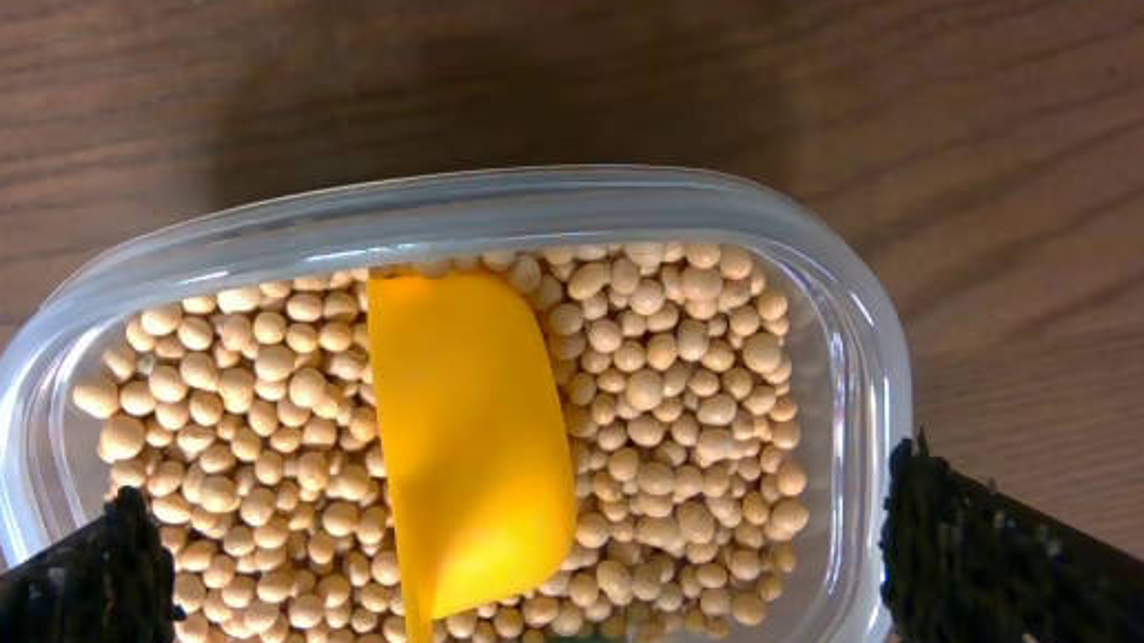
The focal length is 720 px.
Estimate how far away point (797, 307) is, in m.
0.14
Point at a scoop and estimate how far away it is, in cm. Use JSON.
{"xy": [466, 389], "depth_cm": 13.0}
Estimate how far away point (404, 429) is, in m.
0.13
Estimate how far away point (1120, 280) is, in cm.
19.7
